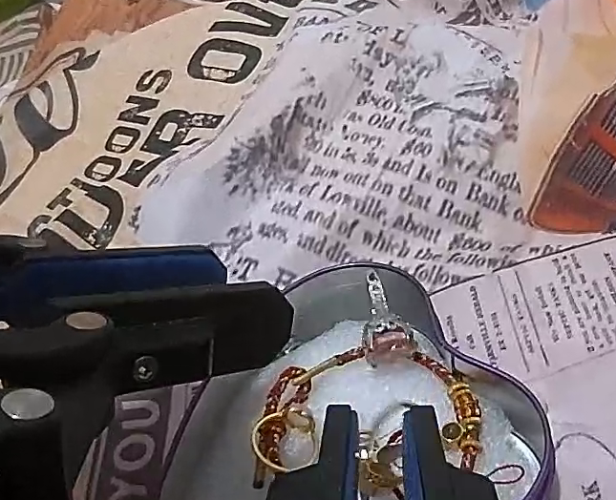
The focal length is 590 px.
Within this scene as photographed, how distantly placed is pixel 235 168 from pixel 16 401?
7.37 inches

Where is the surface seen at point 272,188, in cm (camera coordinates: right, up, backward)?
(-1.5, 2.6, -24.8)

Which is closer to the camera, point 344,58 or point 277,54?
point 344,58

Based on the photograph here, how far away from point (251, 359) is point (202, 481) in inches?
1.94

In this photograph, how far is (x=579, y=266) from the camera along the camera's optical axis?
0.193 metres

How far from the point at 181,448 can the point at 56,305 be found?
71 mm

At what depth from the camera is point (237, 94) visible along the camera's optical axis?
0.282 meters

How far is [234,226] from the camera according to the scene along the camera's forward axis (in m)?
0.243

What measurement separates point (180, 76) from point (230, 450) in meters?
0.212

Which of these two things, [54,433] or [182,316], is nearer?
[54,433]

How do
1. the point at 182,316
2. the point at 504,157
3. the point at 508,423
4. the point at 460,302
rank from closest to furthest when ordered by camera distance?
the point at 182,316
the point at 508,423
the point at 460,302
the point at 504,157

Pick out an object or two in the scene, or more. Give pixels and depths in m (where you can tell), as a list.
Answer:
- red-and-gold beaded bracelet [293, 390]
- purple heart-shaped tin [527, 414]: 0.132 m

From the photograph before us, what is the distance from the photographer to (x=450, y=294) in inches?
8.01

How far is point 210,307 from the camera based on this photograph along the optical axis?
0.112 m

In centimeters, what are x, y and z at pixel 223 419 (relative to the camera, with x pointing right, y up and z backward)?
(-2.5, -4.8, -16.3)

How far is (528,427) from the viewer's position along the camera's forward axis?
131mm

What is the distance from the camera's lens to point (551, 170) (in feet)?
0.741

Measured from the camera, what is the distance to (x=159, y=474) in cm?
18.1
